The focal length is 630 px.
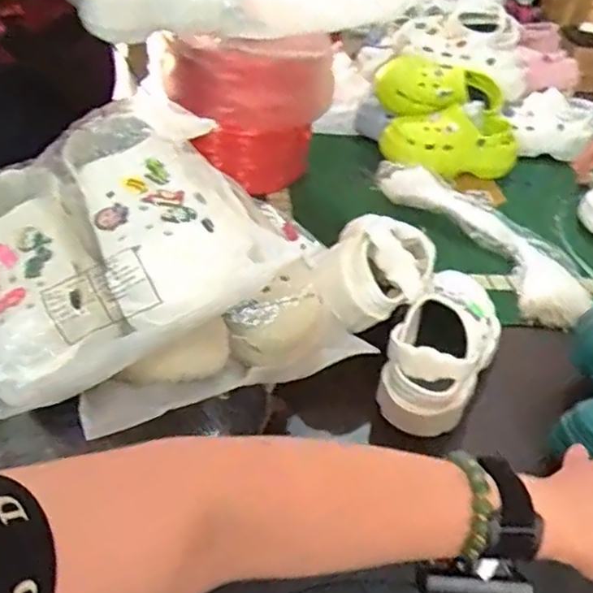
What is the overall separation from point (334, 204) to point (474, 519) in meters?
0.822

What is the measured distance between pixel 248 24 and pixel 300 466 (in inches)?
30.36

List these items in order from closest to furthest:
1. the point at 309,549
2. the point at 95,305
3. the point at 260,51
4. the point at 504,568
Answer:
the point at 309,549 → the point at 504,568 → the point at 95,305 → the point at 260,51

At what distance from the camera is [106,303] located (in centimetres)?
48.2

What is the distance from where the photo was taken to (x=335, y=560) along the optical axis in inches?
14.10

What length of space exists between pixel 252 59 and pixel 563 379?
25.57 inches

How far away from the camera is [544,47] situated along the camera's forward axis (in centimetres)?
140.8

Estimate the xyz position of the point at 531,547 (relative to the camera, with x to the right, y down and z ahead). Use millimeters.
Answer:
(140, 149, 374)

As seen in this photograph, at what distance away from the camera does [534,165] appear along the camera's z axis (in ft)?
4.242

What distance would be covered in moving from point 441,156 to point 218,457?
3.248ft

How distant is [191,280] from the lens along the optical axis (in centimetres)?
50.2

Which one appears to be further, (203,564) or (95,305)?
(95,305)

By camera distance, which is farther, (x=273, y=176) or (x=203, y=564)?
(x=273, y=176)

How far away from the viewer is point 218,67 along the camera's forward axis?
941 mm

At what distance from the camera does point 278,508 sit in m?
0.336

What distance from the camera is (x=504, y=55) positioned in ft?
4.365

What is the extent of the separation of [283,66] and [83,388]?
0.665 meters

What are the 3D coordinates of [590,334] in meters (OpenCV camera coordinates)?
(0.350, 0.045, 0.748)

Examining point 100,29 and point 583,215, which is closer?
point 100,29

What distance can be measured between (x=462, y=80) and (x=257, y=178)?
44.9 cm

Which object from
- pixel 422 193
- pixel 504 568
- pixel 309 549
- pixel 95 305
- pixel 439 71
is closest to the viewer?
pixel 309 549

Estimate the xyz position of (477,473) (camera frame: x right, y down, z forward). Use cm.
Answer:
(11.0, 10.8, 38.4)

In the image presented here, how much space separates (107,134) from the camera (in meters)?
0.578
